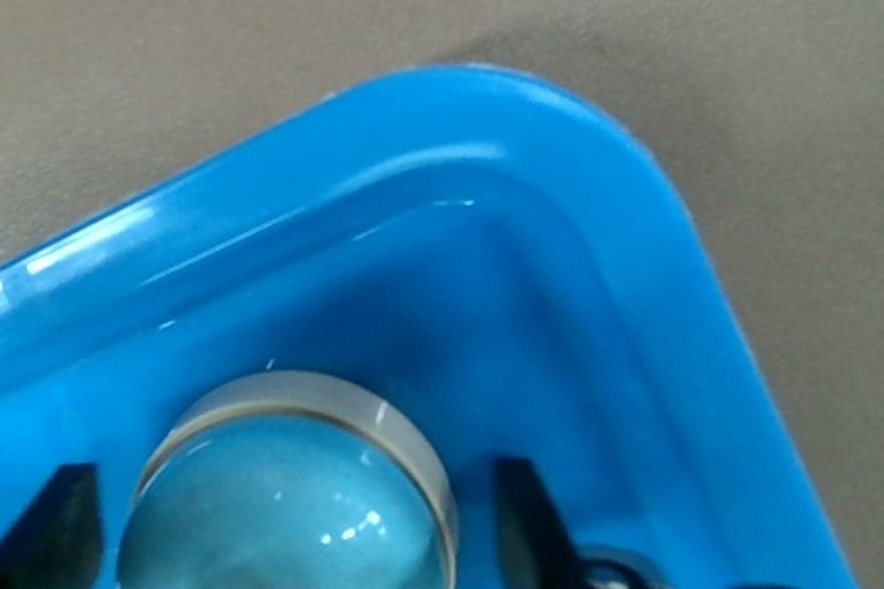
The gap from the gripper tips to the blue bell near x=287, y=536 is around 4.2 cm.
